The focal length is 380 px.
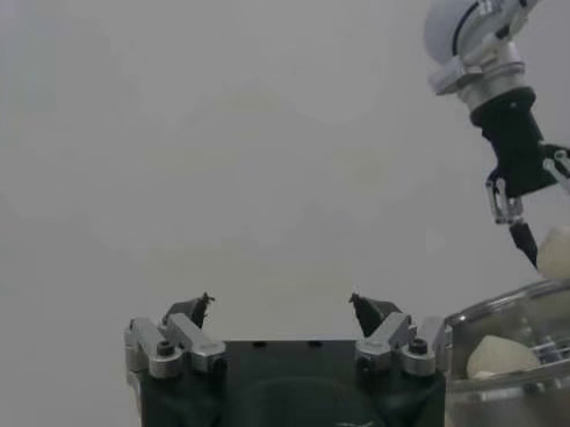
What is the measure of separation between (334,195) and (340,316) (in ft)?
0.711

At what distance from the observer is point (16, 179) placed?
613mm

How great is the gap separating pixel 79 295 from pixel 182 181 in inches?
10.05

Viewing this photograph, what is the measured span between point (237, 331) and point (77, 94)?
19.70 inches

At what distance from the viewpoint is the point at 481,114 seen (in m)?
0.445

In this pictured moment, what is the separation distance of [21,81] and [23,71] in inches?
0.77

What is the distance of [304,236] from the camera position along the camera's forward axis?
0.691 m

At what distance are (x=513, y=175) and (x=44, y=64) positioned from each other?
74.7cm

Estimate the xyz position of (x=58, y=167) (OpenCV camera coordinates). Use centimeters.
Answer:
(-38.8, -7.8, 62.8)

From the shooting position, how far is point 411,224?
2.403 ft

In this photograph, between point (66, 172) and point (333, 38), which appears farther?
point (333, 38)

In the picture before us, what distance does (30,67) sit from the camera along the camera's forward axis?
0.643 meters

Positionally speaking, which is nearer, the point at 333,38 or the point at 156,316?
the point at 156,316

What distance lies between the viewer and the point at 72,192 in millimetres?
627

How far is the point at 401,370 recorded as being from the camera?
15.6cm

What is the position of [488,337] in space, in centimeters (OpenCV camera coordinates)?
(23.9, 14.6, 46.2)

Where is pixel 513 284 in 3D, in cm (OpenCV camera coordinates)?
(42.8, 13.4, 74.0)

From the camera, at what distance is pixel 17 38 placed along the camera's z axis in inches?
25.47

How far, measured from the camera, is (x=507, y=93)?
0.426 metres

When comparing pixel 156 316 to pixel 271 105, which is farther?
pixel 271 105

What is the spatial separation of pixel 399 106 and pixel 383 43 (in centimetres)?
13.5
